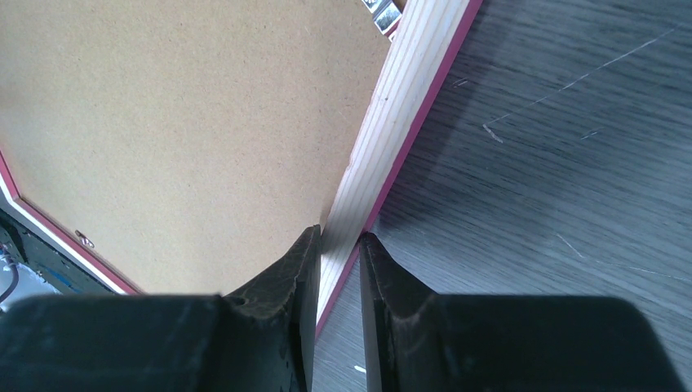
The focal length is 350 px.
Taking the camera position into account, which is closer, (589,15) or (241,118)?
(589,15)

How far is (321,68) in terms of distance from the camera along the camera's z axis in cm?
12.5

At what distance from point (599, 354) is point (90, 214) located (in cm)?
35.2

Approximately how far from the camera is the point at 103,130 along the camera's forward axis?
217 mm

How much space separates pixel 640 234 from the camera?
104mm

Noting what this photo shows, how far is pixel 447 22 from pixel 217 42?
3.76 inches

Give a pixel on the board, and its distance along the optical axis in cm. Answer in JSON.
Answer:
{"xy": [269, 106], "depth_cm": 14.5}

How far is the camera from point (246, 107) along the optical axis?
15.2cm

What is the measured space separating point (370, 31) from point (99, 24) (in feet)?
0.475

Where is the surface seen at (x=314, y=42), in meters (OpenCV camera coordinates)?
(-0.012, -0.054, 0.122)

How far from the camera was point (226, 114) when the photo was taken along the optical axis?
0.523ft

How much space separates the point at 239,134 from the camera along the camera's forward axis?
0.161 m

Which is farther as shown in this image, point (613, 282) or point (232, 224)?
point (232, 224)

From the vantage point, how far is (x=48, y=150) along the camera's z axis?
0.887ft

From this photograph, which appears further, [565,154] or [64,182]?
[64,182]

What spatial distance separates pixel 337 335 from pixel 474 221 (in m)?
0.119

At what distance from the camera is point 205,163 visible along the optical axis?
184 millimetres

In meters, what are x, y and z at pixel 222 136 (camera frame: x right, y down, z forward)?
(-0.060, -0.029, 0.168)
